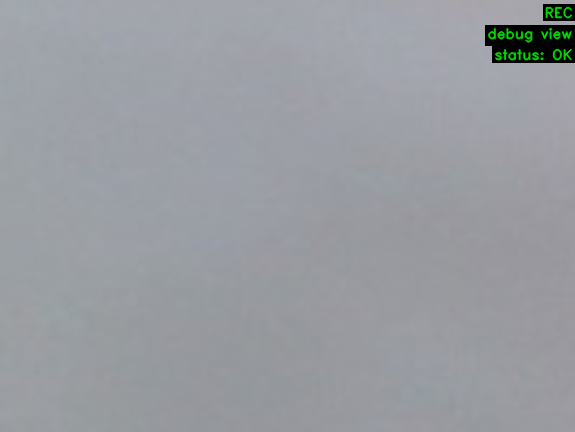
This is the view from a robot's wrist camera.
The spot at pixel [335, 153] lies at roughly twelve inches from the camera.
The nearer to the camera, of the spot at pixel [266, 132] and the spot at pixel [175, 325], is the spot at pixel [175, 325].
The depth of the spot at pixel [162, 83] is thirteen inches.
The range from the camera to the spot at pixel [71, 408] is eight inches.
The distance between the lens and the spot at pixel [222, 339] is nine inches.
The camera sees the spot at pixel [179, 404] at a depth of eight inches.
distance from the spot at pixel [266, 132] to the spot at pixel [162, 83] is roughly two inches
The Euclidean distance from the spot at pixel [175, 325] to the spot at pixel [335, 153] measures four inches.
